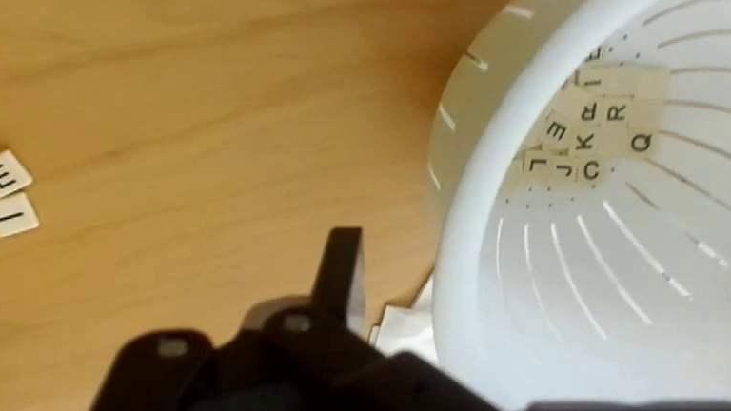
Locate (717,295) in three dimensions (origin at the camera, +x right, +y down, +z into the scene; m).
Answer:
(0.189, 0.048, 0.365)

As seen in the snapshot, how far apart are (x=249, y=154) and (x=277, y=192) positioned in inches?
1.13

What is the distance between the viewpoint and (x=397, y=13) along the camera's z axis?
362mm

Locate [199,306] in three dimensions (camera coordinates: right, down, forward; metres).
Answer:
(-0.095, 0.058, 0.419)

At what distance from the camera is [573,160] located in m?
0.40

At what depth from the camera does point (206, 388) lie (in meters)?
0.11

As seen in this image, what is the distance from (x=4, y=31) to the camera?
1.042ft

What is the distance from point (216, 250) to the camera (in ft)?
1.32

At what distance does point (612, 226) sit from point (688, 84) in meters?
0.09

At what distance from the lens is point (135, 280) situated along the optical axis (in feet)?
1.30

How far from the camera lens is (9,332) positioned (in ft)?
1.29

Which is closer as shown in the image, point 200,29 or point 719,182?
point 200,29

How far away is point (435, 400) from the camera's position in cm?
9.0

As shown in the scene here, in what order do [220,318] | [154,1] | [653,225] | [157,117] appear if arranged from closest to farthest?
1. [154,1]
2. [157,117]
3. [653,225]
4. [220,318]

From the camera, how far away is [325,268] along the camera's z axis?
0.454 feet

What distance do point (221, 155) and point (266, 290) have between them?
0.09 metres

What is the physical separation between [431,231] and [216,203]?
134 mm

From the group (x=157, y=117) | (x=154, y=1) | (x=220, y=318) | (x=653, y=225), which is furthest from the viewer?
(x=220, y=318)

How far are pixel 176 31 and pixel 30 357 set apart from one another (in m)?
0.20

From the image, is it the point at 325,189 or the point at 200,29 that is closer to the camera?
the point at 200,29

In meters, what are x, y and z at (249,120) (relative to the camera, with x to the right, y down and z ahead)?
(-0.060, -0.045, 0.369)

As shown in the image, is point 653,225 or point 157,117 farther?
point 653,225

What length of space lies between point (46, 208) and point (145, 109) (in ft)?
0.23
